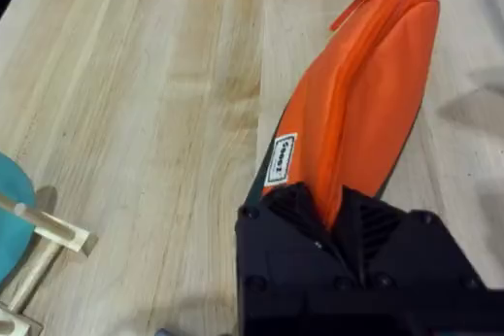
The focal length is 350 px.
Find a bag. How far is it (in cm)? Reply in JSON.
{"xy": [347, 120], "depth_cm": 19.6}
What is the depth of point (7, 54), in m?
0.39
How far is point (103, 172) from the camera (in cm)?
29.9
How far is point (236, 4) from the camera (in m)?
0.39
